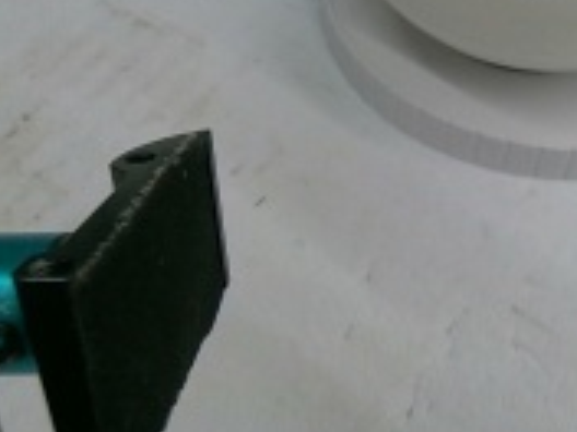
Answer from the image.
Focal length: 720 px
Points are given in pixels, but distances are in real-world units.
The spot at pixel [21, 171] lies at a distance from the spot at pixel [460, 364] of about 14.7 cm.
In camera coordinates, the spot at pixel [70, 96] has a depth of 25.6 cm.
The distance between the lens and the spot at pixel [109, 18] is 27.8 cm.
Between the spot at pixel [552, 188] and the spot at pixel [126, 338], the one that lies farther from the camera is the spot at pixel [552, 188].
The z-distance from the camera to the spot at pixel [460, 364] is 18.7 cm.
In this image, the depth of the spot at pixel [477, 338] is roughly 19.1 cm.
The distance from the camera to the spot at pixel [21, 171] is 23.9 cm.
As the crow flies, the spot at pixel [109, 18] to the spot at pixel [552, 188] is 17.3 cm.
